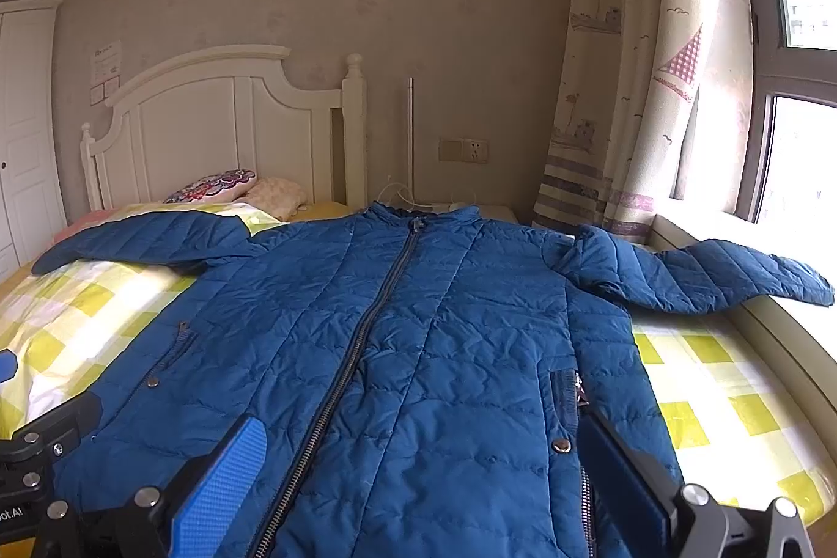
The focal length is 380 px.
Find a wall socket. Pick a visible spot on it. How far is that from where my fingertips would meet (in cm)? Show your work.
Where the fingertips would meet: pixel (425, 418), depth ≈ 12.9 cm
Wall socket: pixel (454, 150), depth ≈ 122.4 cm
Ahead = object depth - fingertip depth = 122.4 - 12.9 = 109.5 cm
Right of the fingertips ≈ 11.1 cm
Down from the fingertips ≈ -60.1 cm
Straight-line distance = √(ahead² + right² + down²) = √(109.5² + 11.1² + (-60.1)²) = 125.4 cm
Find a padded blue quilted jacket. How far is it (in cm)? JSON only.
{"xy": [410, 360], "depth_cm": 30.8}
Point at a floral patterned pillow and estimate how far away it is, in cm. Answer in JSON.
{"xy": [220, 189], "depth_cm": 102.1}
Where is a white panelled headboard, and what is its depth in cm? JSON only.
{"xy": [216, 109], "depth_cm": 114.9}
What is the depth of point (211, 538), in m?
0.068
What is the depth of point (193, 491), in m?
0.067
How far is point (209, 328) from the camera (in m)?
0.351
